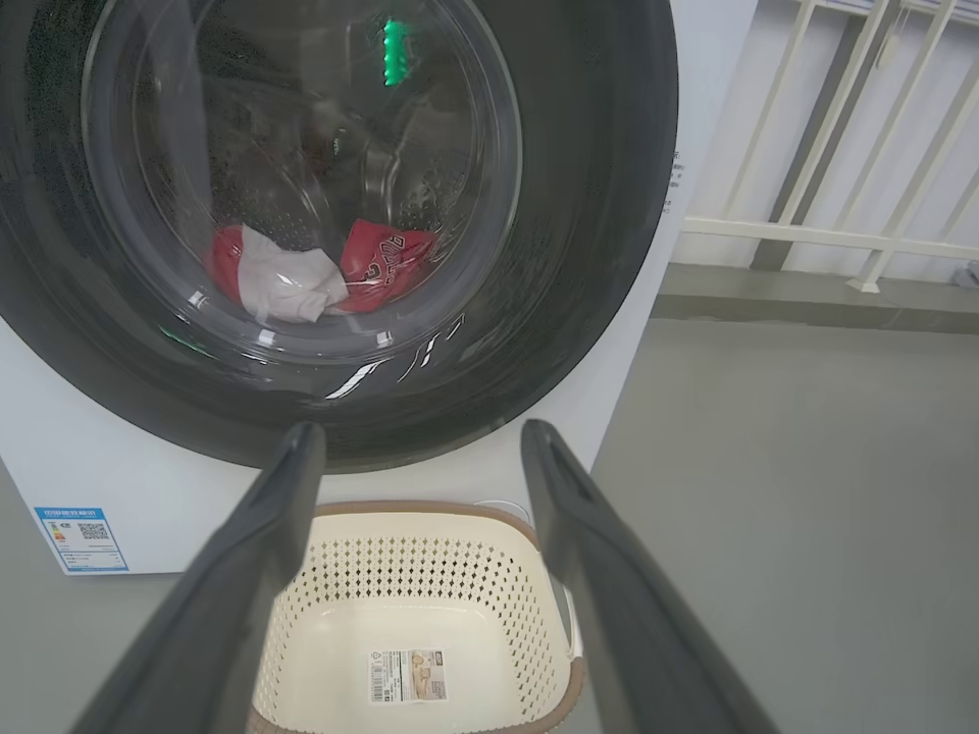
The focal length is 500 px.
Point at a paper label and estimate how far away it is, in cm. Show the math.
Location: (405, 671)
Edge pixels: (369, 677), (444, 675)
Size in the image = √((444 − 369)² + (677 − 675)²) = 75 px
Real size ≈ 8.1 cm
Depth = focal length × real size ÷ size in the image = 500 × 8.1 ÷ 75 = 54.0 cm
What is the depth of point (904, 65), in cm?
115.9
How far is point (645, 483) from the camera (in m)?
0.834
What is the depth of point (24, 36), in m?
0.274
